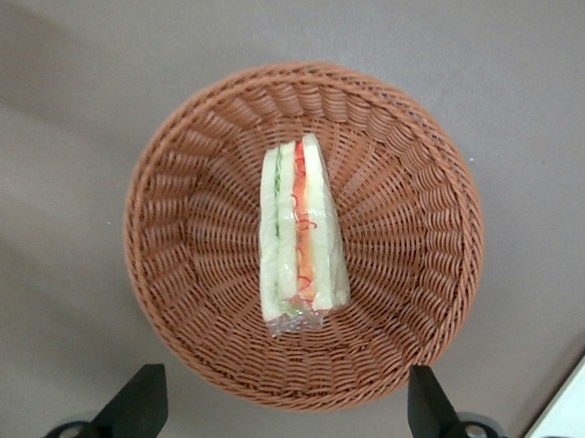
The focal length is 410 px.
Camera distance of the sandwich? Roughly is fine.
11 in.
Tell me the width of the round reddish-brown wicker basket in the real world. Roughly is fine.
11 in.
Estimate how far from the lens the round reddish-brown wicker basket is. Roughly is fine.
13 in.
